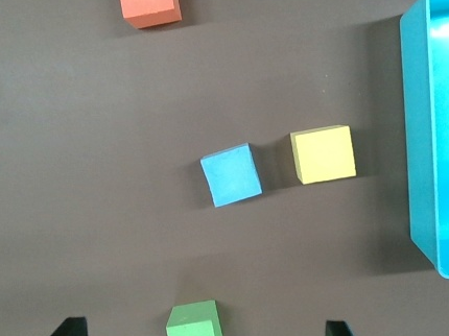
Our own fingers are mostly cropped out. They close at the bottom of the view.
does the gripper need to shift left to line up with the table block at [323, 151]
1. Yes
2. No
2.
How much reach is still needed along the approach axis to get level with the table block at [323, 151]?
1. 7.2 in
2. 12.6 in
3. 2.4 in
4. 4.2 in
2.
